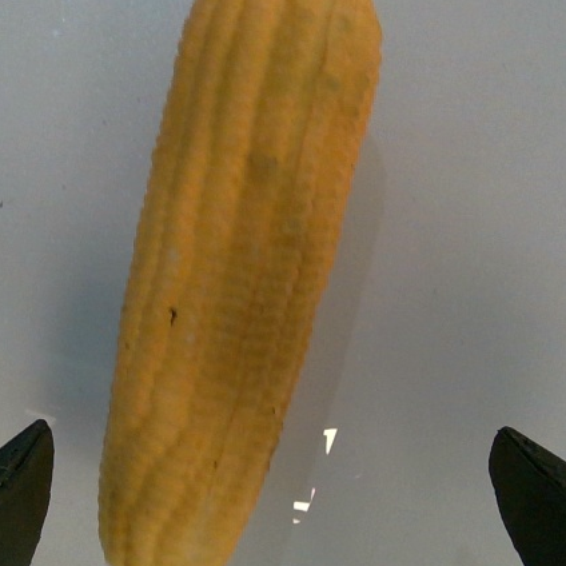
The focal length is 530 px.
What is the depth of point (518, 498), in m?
0.093
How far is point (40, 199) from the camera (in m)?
0.173
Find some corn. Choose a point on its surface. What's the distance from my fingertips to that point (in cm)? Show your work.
Where the fingertips would meet: at (268, 443), depth: about 10.0 cm
Corn: at (272, 90), depth: about 11.0 cm
Forward = object depth - fingertip depth = 11.0 - 10.0 = 1.0 cm
Right of the fingertips: about 0.2 cm
Down from the fingertips: about -7.1 cm
Straight-line distance = sqrt(forward^2 + right^2 + down^2) = sqrt(1.0^2 + 0.2^2 + (-7.1)^2) = 7.2 cm
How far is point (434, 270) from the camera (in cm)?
16.6
